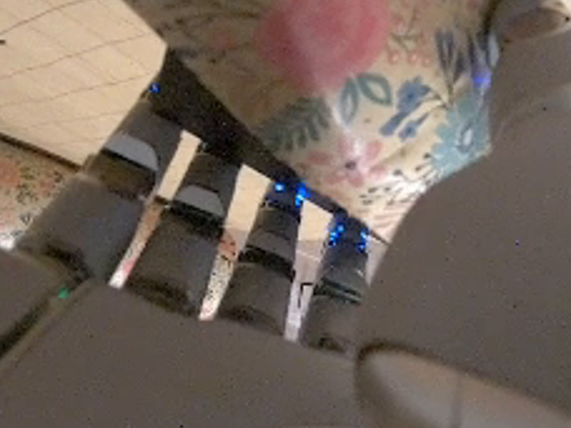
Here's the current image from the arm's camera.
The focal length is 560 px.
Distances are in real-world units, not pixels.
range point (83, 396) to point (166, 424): 0.9 cm.
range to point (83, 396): 6.3 cm.
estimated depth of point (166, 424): 6.3 cm.
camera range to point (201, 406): 6.4 cm.
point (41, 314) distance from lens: 6.9 cm.
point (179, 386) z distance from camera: 6.5 cm.
